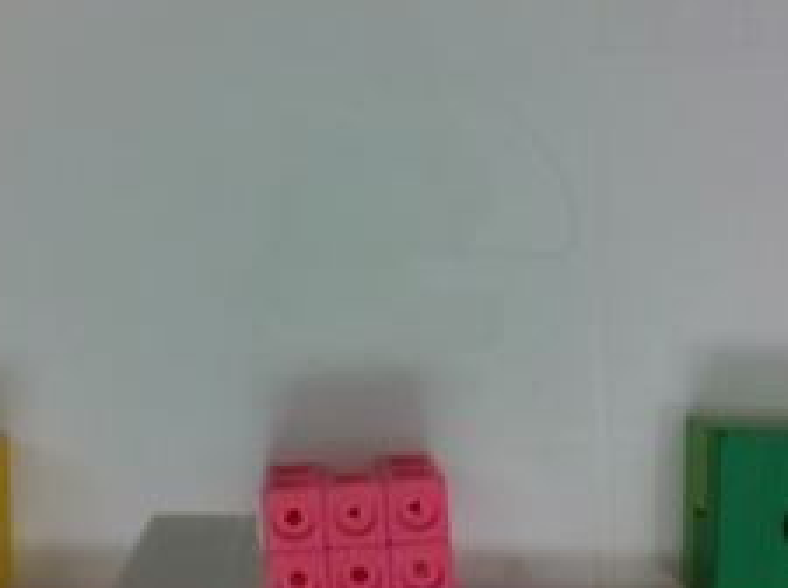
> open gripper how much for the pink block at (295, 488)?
1.8 cm
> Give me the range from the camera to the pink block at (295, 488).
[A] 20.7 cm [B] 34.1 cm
[B] 34.1 cm
